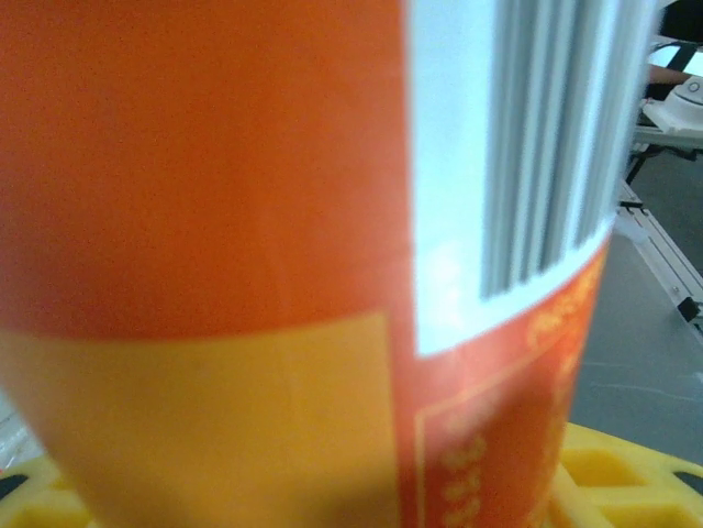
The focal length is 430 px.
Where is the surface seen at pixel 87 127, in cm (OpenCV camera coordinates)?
(-2.4, -1.3, 4.0)

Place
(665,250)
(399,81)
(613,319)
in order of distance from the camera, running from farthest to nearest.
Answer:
(665,250) > (613,319) > (399,81)

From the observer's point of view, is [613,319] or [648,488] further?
[613,319]

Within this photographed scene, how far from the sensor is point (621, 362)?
569mm

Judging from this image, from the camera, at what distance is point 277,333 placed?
4.5 centimetres

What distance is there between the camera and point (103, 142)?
0.131 feet

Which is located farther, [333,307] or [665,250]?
[665,250]

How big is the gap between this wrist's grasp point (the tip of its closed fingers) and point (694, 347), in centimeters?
71.4

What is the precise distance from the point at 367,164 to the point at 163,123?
19mm

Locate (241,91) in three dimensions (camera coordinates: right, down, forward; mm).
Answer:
(-9, -16, 39)

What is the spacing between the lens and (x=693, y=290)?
67.7cm

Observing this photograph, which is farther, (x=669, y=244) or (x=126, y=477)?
(x=669, y=244)

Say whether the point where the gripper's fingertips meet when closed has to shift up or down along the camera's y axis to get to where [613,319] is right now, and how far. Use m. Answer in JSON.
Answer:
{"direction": "down", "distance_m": 0.043}

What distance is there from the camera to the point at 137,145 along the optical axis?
0.131 ft

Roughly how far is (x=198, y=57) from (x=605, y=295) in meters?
0.74

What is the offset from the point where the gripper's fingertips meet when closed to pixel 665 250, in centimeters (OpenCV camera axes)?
(55.9, -6.2, 65.4)

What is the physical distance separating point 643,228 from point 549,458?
0.90 m

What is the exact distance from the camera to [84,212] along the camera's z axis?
4.1 centimetres

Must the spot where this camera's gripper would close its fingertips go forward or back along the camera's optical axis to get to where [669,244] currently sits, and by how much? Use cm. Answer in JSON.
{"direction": "forward", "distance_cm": 66.8}

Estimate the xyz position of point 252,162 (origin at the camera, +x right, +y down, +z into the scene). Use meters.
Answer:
(-0.009, -0.010, 0.040)

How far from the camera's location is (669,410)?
52.5 cm

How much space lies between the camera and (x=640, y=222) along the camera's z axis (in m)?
0.80

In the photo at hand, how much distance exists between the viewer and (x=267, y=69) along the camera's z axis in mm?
39

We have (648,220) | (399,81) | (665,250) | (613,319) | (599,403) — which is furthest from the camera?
(648,220)

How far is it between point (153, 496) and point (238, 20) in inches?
2.08

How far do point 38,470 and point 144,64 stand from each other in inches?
2.45
